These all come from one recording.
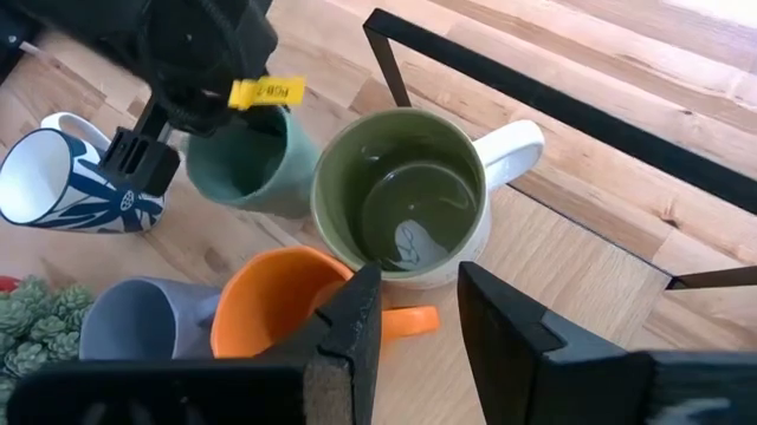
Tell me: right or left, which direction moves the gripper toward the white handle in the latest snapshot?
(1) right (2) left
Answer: (1) right
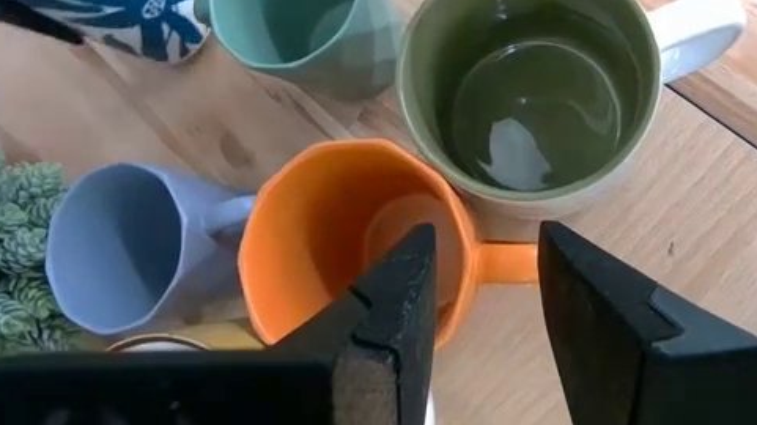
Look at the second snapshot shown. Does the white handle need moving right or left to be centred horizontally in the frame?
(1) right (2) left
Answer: (2) left
